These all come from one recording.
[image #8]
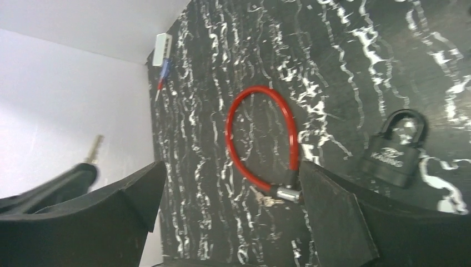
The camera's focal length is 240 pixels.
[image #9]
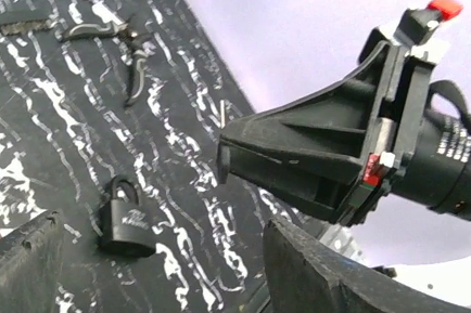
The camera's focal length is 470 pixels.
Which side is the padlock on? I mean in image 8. right
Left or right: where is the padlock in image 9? left
